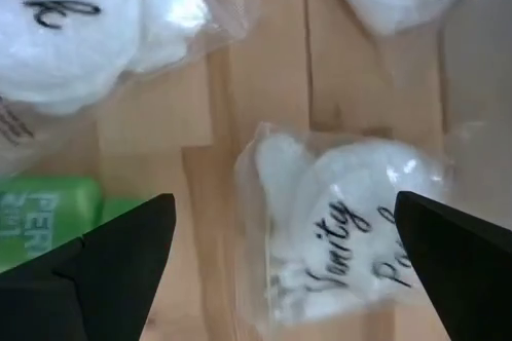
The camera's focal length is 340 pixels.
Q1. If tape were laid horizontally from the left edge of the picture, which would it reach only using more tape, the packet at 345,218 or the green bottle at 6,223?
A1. The packet.

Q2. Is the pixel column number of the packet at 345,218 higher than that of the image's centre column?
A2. Yes.

